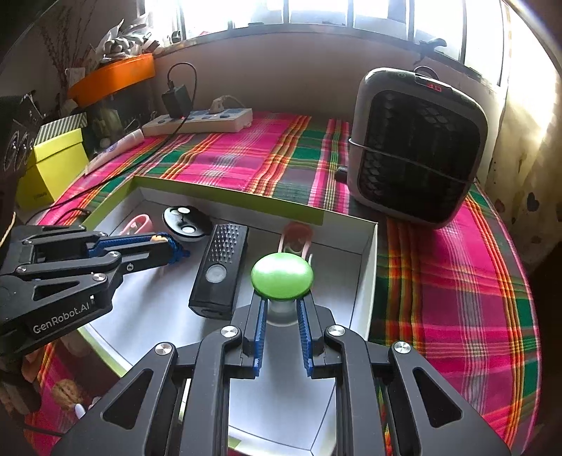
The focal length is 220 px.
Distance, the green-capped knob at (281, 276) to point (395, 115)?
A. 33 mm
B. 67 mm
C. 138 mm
C.
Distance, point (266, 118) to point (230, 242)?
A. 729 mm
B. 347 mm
B.
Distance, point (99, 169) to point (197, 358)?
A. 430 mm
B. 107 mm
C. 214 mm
A.
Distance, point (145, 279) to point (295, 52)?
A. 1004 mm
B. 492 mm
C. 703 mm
B.
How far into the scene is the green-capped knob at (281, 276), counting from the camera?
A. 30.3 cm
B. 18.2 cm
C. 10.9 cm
C.
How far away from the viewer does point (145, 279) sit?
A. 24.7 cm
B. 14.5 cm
B.
